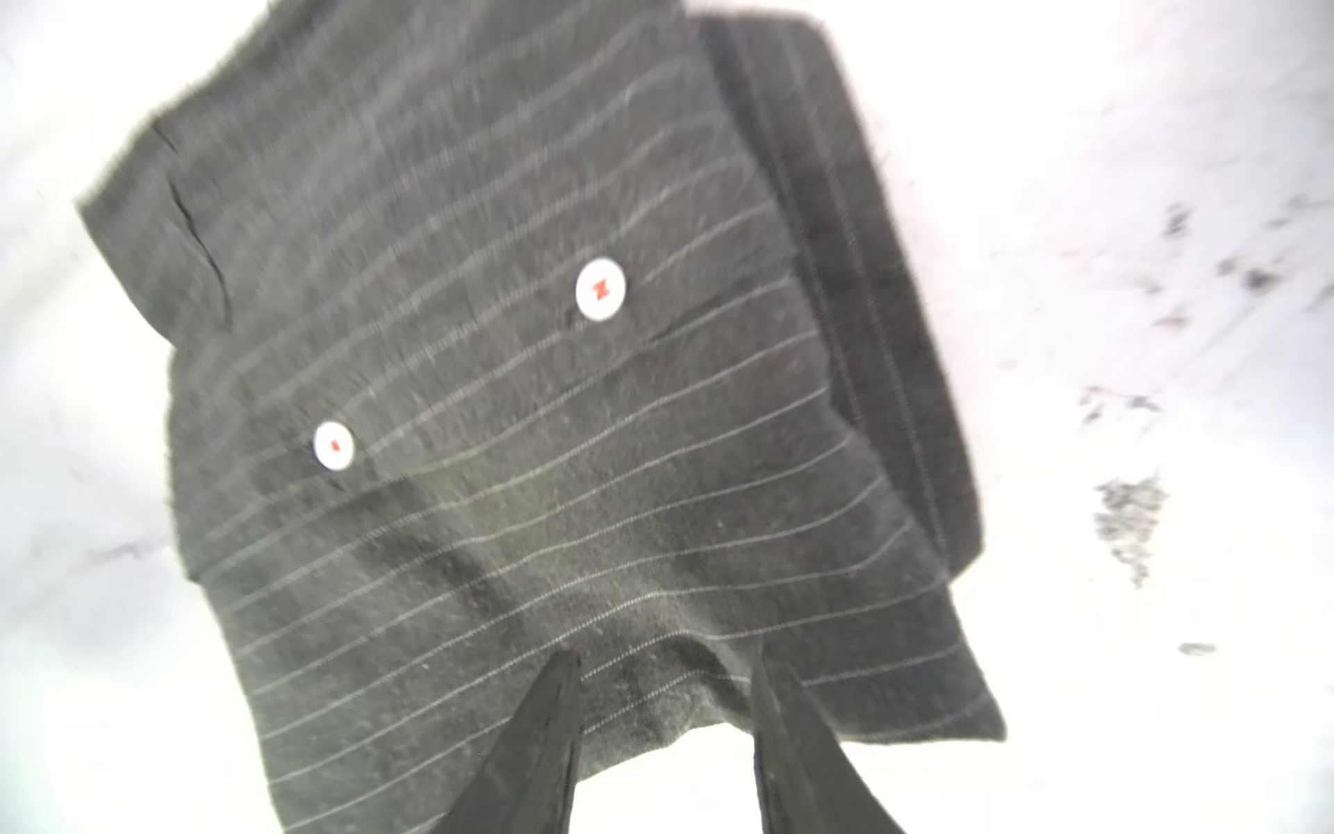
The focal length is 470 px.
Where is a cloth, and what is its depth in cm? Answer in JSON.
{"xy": [678, 481], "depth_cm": 11.2}
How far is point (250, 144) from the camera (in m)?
0.143
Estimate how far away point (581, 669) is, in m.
0.127
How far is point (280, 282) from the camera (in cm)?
13.5
